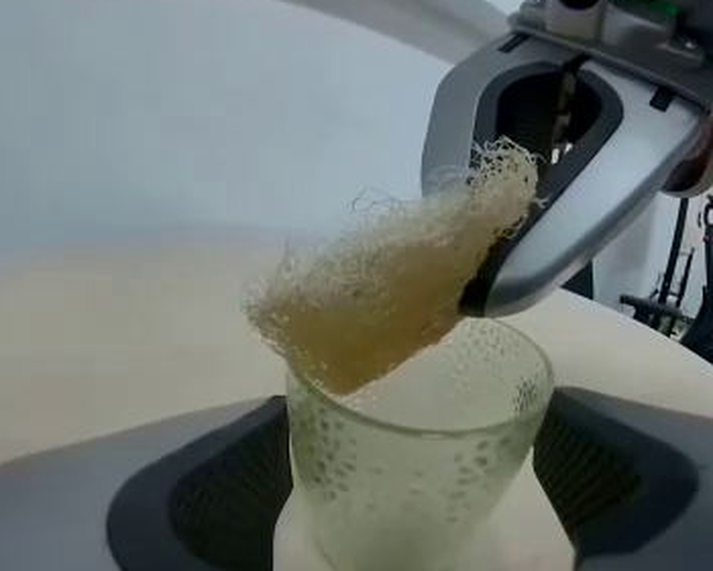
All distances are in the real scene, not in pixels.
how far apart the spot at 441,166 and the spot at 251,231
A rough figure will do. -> ~643 millimeters
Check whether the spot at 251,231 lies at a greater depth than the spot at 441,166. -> yes
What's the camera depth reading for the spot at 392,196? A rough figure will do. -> ~793 millimeters
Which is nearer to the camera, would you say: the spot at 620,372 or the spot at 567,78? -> the spot at 567,78
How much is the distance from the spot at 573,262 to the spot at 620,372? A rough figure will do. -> ~317 millimeters
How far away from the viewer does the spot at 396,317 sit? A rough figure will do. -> ~65 millimeters
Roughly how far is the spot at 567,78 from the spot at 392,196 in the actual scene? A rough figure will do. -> ~735 millimeters
